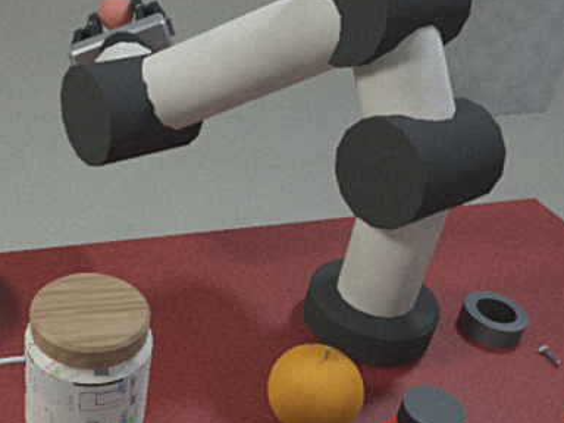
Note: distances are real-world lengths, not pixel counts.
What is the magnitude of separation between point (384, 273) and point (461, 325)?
0.121 m

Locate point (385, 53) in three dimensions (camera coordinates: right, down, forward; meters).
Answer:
(0.066, -0.104, 0.527)

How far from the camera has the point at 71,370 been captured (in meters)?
0.355

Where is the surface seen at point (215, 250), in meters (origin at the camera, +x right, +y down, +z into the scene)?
(-0.061, 0.035, 0.692)

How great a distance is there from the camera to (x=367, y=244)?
577 mm

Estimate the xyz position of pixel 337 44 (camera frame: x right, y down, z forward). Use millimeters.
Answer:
(36, -113, 535)

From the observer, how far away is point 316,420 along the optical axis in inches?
19.58

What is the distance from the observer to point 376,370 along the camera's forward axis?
0.600 m

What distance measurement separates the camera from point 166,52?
561 mm

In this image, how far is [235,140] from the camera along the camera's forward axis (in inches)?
89.37

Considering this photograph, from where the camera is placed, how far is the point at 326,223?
2.510 feet

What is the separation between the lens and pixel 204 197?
196.9 centimetres

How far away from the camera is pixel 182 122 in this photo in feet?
1.864
